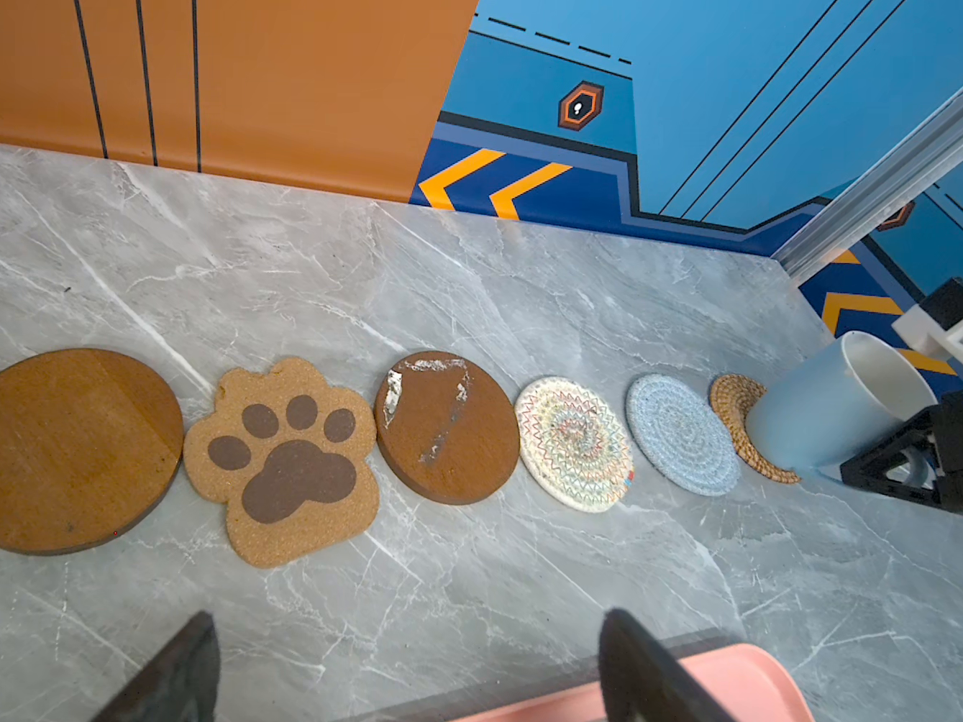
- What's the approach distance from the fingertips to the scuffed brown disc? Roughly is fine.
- About 22 cm along the axis.
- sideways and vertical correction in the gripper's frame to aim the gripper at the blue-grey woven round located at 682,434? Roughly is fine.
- Move the gripper 24 cm right and 15 cm down.
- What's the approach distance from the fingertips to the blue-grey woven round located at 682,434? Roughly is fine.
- About 28 cm along the axis.
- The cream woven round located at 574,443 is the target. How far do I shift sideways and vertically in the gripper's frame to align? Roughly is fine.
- The sideways and vertical offset from the gripper's axis to the cream woven round located at 574,443 is 13 cm right and 13 cm down.
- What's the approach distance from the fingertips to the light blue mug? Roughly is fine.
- About 25 cm along the axis.
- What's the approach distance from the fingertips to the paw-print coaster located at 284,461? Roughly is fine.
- About 18 cm along the axis.
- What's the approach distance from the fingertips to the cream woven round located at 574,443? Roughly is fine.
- About 25 cm along the axis.
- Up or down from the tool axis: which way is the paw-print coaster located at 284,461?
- In gripper coordinates, pointing straight at the paw-print coaster located at 284,461 requires the gripper to move down.
